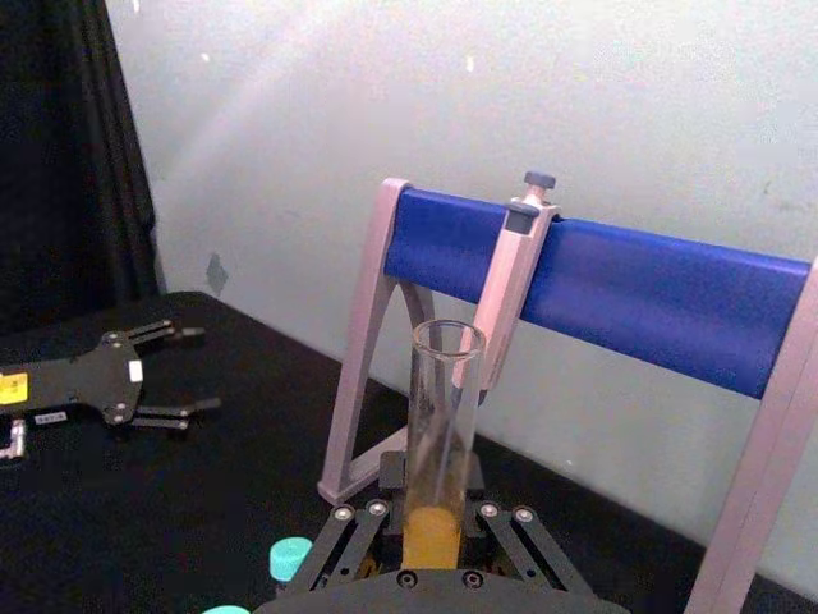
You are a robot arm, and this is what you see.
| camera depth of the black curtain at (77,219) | 879 mm |
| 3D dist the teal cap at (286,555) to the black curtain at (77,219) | 871 mm |
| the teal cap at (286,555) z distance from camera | 237 mm |
